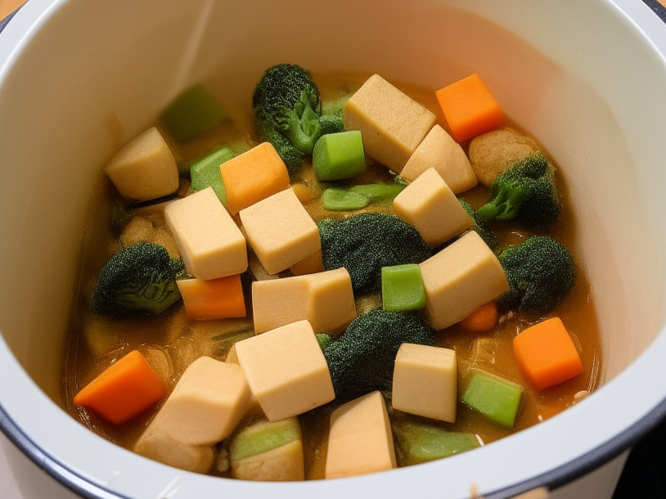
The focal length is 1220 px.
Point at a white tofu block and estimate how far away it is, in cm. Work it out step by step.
Pixel: (204, 404)
Opposite edges: (141, 438), (241, 373)
Size in pixels = √((241 - 141)² + (438 - 373)²) = 119 px
Actual size ≈ 3.3 cm
Depth = focal length · actual size / size in pixels = 1220 · 3.3 / 119 = 33.8 cm
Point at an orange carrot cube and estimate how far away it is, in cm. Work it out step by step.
Pixel: (123, 388)
Opposite edges: (75, 404), (157, 375)
Size in pixels = √((157 - 75)² + (404 - 375)²) = 87 px
Actual size ≈ 2.6 cm
Depth = focal length · actual size / size in pixels = 1220 · 2.6 / 87 = 36.5 cm
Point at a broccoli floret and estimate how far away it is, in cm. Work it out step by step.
Pixel: (369, 246)
Opposite edges: (321, 246), (429, 246)
Size in pixels = 429 - 321 = 108 px
Actual size ≈ 3.3 cm
Depth = focal length · actual size / size in pixels = 1220 · 3.3 / 108 = 37.3 cm
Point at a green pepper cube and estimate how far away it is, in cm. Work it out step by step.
Pixel: (429, 442)
Opposite edges: (397, 442), (480, 443)
Size in pixels = √((480 - 397)² + (443 - 442)²) = 83 px
Actual size ≈ 2.4 cm
Depth = focal length · actual size / size in pixels = 1220 · 2.4 / 83 = 35.3 cm
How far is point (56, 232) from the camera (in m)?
0.38
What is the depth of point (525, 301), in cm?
37.9
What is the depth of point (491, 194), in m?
0.41
